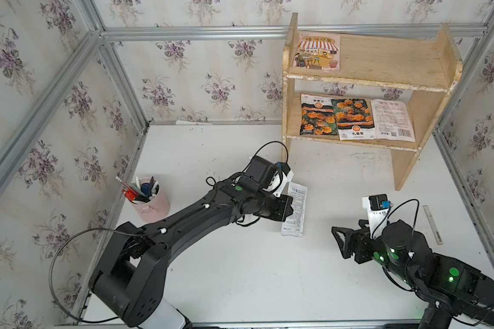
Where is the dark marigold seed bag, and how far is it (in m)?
(318, 116), 0.942 m
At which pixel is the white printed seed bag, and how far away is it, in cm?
(391, 120), 93.2 cm
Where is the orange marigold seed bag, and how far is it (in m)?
(355, 120), 0.940 m
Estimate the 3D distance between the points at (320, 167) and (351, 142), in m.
0.237
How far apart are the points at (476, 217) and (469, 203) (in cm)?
4.7
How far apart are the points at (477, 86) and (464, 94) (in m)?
0.091
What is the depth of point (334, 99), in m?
0.995
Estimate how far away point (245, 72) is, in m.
1.105
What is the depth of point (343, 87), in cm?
116.8
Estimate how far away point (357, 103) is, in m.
0.982
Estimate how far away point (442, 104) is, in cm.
73.8
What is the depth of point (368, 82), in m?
0.726
